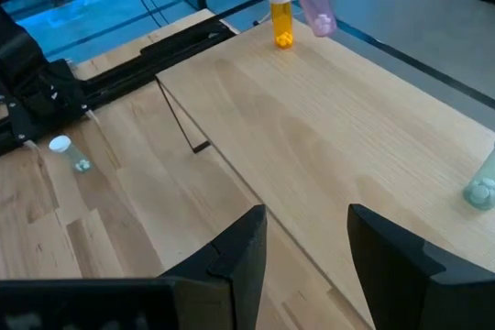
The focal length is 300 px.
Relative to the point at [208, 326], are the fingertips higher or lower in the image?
In the image, the fingertips appear higher than the point at [208, 326].

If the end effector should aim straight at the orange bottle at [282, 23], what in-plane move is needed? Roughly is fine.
In the wrist camera view, aligning the jaws with the orange bottle at [282, 23] takes a move of 1 cm to the left and 9 cm up.

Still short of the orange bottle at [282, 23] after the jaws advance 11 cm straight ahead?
yes

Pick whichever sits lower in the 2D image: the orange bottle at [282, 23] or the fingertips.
The fingertips are lower in the 2D image.

